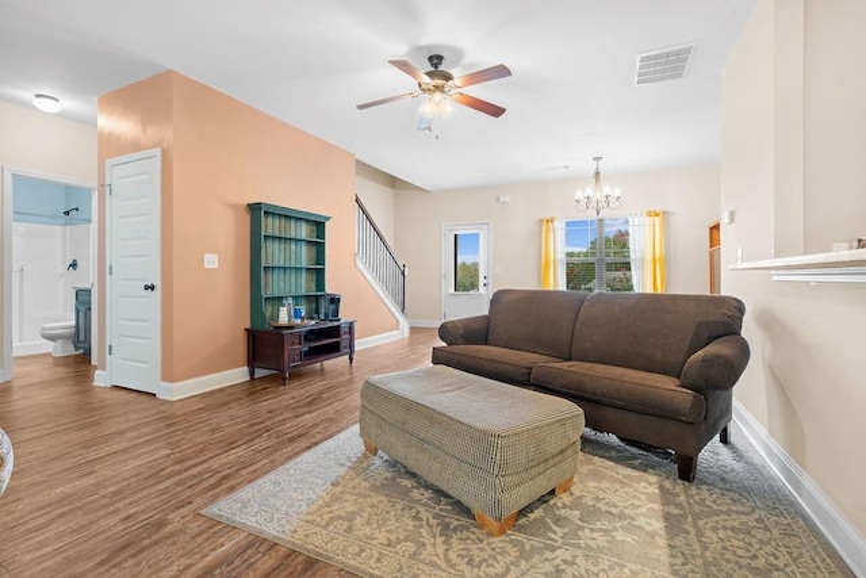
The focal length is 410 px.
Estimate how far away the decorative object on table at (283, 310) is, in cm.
426.6
